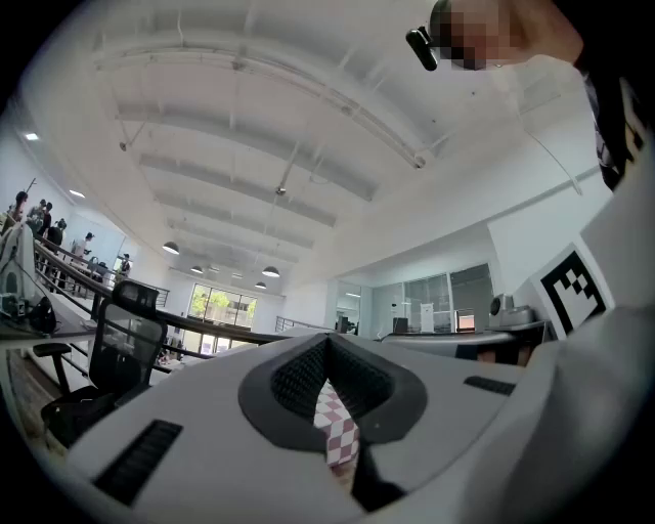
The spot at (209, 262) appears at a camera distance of 5.85 m.
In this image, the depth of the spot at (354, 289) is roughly 4.81 m.
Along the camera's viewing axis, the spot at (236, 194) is 3.41 m out.
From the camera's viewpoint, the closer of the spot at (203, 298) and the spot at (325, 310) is the spot at (325, 310).
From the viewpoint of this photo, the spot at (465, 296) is 2.68 m away.
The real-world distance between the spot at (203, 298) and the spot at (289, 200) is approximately 5.80 m.
